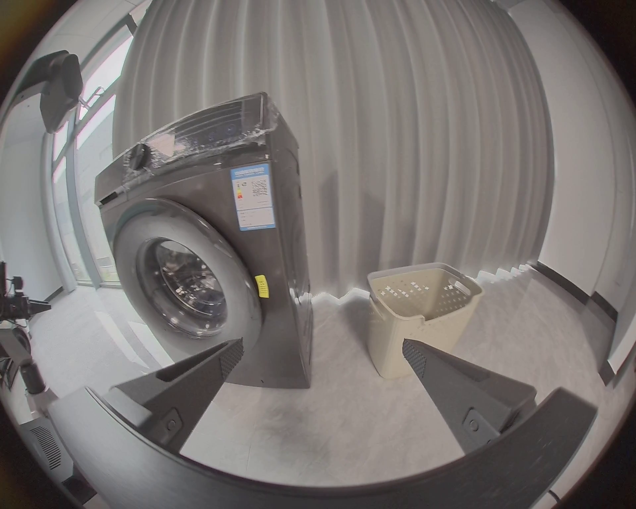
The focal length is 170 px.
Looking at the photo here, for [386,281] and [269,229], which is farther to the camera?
[386,281]

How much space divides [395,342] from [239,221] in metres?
0.49

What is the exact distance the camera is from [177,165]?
23.8 cm

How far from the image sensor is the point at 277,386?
517 millimetres

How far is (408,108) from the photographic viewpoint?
1.990ft

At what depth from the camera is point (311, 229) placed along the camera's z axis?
880 millimetres

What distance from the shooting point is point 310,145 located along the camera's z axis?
726mm

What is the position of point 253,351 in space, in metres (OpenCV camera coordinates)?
(-0.184, 0.275, 0.429)

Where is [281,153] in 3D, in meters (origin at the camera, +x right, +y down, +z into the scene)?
(-0.072, -0.196, 0.301)

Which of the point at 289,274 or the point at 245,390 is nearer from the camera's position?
the point at 289,274

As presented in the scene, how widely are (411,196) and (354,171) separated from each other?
12.45 inches

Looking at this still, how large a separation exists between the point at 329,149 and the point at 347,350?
3.005 ft

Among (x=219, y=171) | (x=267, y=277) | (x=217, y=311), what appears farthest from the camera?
(x=217, y=311)

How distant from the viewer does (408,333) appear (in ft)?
1.36

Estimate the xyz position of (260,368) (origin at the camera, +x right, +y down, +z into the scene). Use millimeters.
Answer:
(-184, 361, 466)

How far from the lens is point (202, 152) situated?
0.750 ft

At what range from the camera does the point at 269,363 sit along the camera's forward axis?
0.45 metres

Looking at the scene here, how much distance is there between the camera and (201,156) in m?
0.23

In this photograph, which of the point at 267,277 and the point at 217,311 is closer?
the point at 267,277

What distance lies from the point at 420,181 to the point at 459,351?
0.82m

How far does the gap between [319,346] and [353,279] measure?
47.2 centimetres

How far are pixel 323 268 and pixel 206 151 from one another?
2.726 feet

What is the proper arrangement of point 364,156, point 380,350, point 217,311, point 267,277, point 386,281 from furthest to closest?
point 364,156 > point 386,281 > point 380,350 > point 217,311 > point 267,277
